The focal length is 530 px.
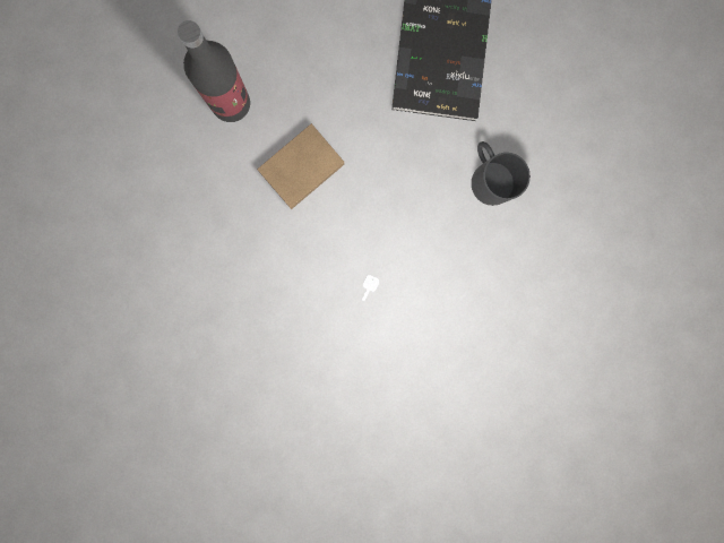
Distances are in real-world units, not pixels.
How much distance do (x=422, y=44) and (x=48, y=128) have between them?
28.44 inches

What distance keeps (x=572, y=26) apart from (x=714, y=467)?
93.2cm

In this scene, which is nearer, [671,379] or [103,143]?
[103,143]

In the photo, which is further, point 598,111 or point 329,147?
point 598,111

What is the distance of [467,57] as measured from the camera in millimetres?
1024

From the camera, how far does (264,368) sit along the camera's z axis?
3.336ft

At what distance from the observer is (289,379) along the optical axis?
1.020 metres

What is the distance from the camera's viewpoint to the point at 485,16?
3.365 feet

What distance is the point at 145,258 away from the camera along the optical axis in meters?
1.002

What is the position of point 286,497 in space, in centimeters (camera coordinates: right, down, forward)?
(-14.5, 43.4, 102.0)

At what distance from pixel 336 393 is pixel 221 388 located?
0.722 feet

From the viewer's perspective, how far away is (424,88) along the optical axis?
3.341 feet

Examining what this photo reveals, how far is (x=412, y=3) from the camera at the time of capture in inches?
40.02

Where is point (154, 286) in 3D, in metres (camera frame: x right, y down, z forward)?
(-0.393, 0.029, 1.003)

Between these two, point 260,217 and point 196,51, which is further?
point 260,217

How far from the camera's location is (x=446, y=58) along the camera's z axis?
3.350 ft

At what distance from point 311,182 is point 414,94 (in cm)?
26.2
